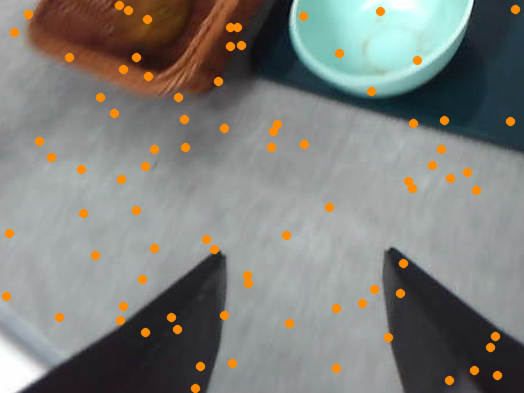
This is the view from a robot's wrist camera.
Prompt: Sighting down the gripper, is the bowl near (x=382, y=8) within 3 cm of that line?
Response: Nope.

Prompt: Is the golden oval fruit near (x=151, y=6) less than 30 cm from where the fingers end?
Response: Nope.

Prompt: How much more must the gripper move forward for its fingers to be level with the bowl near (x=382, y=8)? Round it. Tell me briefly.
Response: It's 30 cm.

